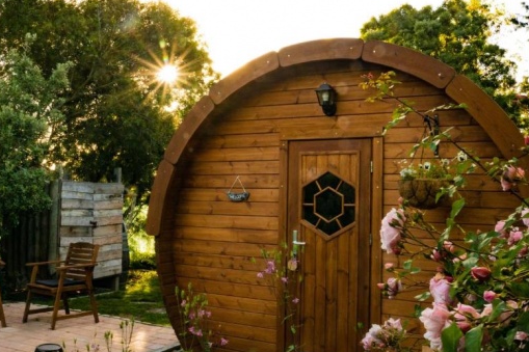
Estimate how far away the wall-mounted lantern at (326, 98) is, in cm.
534.0
